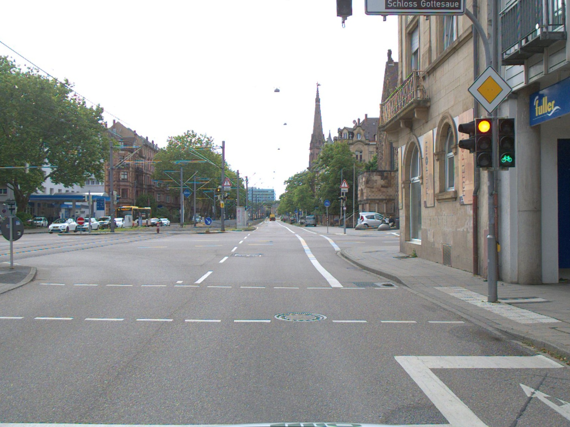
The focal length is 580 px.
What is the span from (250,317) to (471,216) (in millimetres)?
7817

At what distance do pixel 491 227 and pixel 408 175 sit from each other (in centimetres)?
836

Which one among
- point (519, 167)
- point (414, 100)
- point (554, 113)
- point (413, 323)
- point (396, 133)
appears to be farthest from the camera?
point (396, 133)

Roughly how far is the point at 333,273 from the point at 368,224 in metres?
49.1

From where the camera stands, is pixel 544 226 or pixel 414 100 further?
pixel 414 100

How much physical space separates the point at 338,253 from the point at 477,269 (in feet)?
35.9

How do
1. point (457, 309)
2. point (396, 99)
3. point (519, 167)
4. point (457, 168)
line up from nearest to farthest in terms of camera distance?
point (457, 309)
point (519, 167)
point (457, 168)
point (396, 99)

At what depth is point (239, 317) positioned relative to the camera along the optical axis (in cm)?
834

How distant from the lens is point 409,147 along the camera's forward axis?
67.4 feet

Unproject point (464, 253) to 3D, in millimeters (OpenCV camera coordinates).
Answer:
(4567, 979, 14659)

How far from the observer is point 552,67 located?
10.6m

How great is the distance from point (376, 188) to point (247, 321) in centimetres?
6541

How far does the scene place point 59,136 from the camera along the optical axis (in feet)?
239

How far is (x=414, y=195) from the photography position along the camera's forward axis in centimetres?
2114

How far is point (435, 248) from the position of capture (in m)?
17.3

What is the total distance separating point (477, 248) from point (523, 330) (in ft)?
21.1

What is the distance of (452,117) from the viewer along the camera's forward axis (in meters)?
15.4

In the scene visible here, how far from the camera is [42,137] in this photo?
2791 inches

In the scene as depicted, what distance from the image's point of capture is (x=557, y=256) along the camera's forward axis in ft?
40.3

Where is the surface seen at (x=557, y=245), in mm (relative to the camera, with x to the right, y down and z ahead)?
(5812, 653, 12266)

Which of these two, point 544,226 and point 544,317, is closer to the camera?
point 544,317

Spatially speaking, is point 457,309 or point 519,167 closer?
point 457,309

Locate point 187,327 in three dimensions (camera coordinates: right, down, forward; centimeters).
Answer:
(-128, 144, 763)
